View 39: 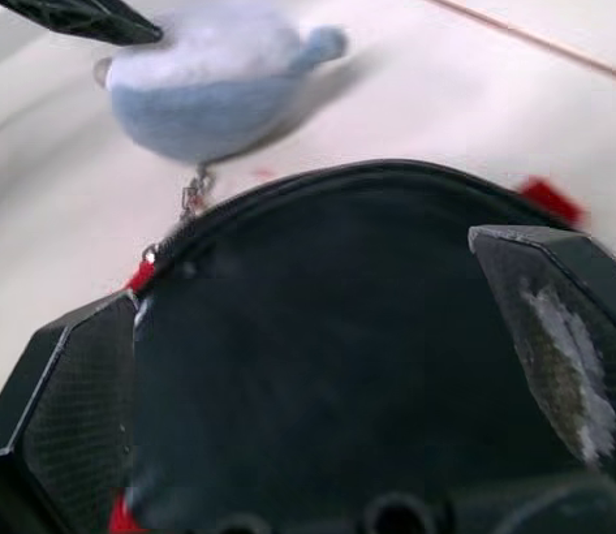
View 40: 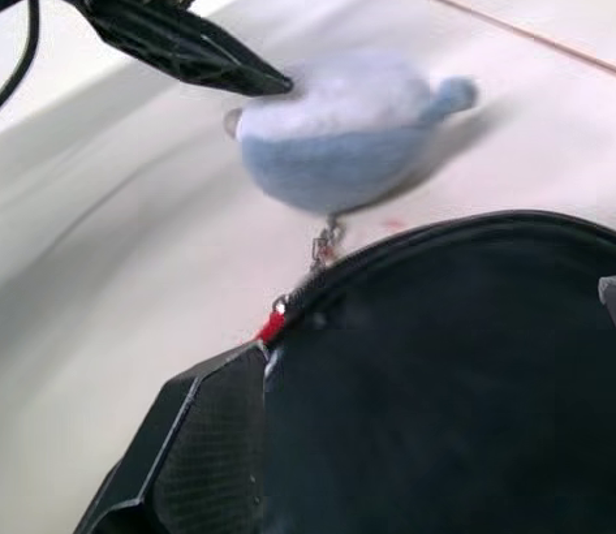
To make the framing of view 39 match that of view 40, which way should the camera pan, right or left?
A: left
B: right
A: left
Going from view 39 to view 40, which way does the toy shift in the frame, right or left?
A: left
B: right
B: right
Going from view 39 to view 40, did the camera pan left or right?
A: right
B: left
B: left
